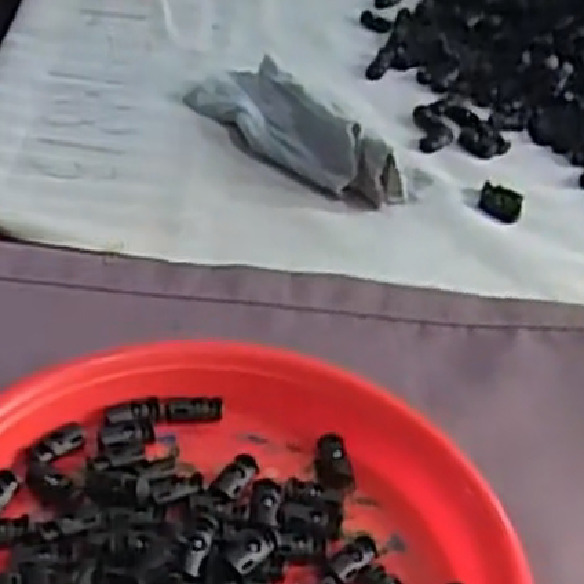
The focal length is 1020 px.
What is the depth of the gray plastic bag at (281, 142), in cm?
67.1
